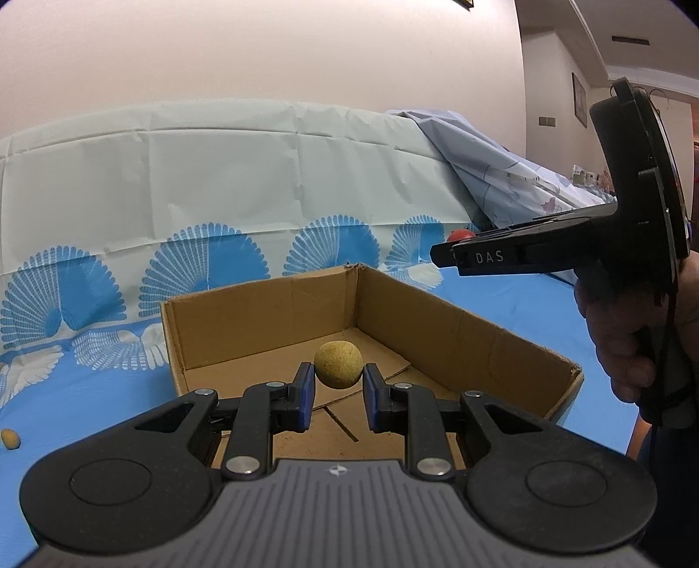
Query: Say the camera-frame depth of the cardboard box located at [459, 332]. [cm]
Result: approx. 35.3 centimeters
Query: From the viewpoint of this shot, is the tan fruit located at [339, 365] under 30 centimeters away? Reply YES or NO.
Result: YES
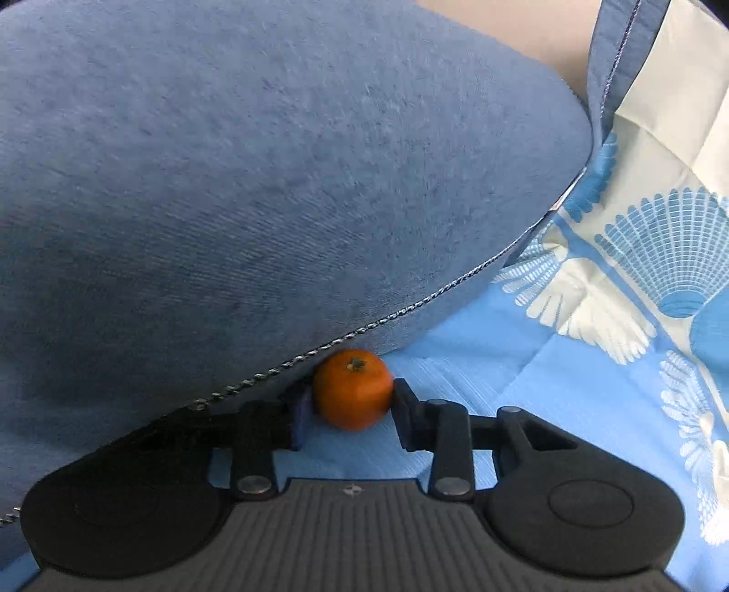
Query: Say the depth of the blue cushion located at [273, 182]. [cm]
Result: approx. 6.7 centimeters
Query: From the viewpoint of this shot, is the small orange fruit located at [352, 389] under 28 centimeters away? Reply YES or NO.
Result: YES
